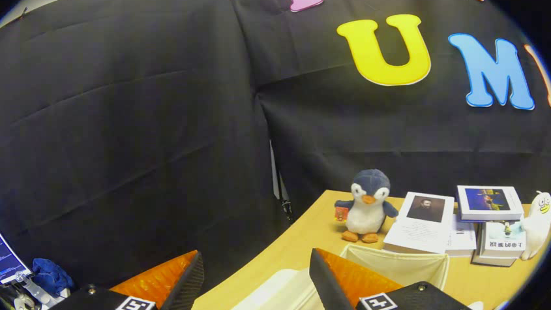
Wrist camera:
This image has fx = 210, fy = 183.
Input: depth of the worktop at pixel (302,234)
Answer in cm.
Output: 65.3
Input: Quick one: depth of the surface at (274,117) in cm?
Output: 107.8
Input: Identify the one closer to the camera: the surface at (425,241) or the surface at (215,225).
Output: surface at (425,241)
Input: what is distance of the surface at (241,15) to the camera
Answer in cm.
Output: 89.2
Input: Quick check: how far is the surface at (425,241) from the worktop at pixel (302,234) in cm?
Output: 39.6
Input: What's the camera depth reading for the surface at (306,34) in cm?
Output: 80.2
